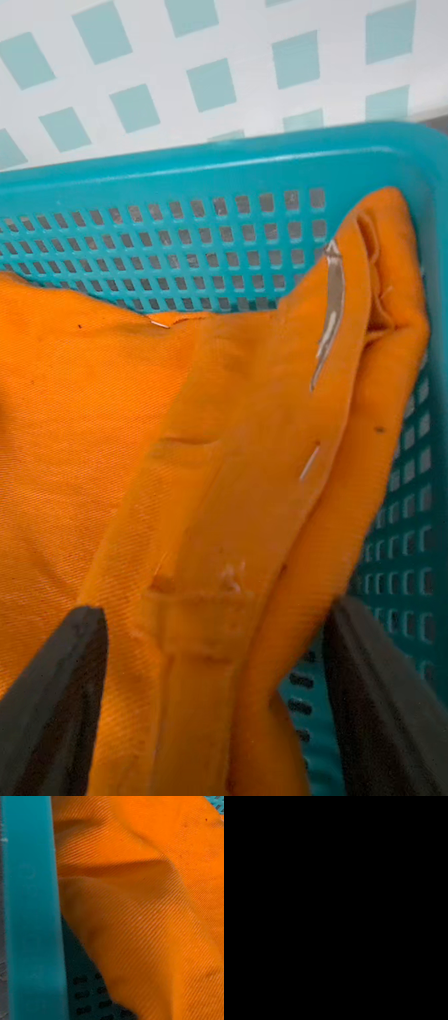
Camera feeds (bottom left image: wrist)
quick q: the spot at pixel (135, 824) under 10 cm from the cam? no
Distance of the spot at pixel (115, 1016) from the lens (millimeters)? Roughly 181 mm.
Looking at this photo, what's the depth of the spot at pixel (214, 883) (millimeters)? Roughly 251 mm from the viewpoint.
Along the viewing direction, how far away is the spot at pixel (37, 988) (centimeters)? The depth is 9.9 cm.
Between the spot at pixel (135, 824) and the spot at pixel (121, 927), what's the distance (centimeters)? Roughly 9.1 cm in a straight line.
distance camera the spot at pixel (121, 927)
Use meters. It's about 0.116 m away.
